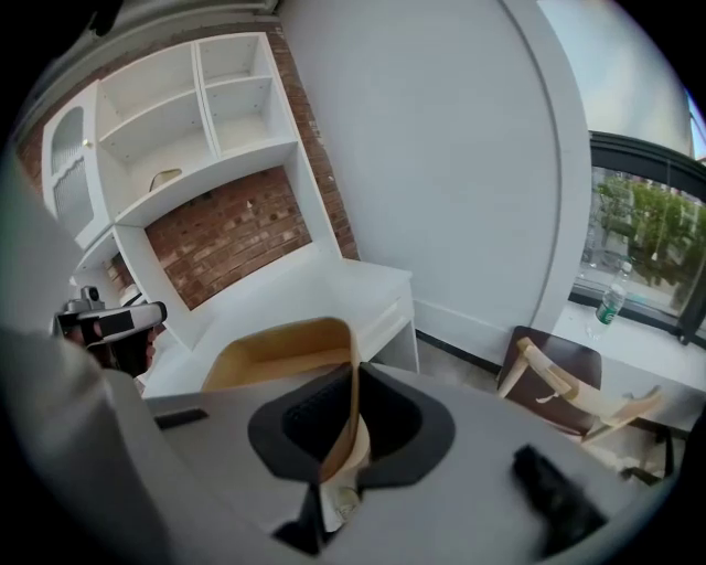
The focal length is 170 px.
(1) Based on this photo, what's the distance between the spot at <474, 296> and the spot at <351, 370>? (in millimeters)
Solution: 766 millimetres
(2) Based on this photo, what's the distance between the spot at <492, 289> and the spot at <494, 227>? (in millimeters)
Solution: 255 millimetres
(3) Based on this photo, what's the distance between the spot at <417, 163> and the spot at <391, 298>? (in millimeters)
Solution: 549 millimetres
